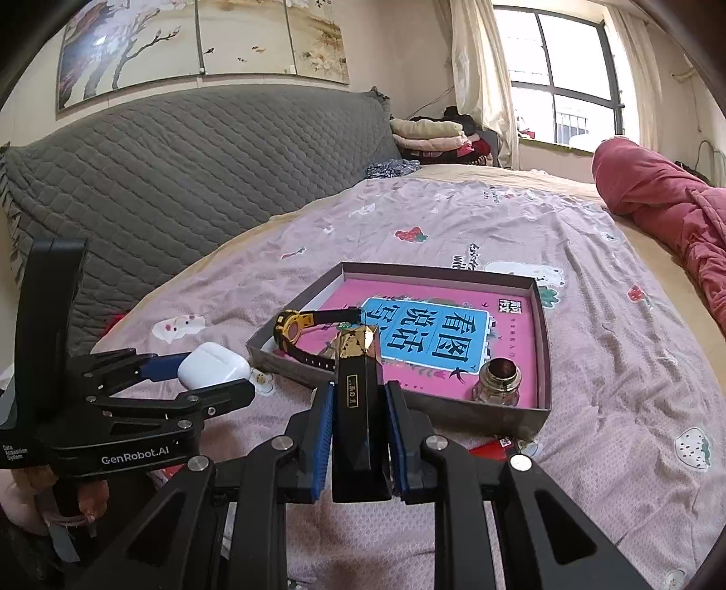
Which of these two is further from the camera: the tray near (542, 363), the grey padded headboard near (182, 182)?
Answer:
The grey padded headboard is more distant.
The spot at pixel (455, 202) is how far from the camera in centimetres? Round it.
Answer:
It's roughly 72 centimetres from the lens.
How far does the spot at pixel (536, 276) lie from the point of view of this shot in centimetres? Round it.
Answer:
Close to 39 centimetres.
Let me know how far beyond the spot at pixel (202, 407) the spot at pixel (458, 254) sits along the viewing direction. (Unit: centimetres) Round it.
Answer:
The gap is 36 centimetres.
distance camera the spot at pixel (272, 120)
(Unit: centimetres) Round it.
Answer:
Roughly 82 centimetres.
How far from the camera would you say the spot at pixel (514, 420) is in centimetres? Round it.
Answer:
About 18 centimetres.
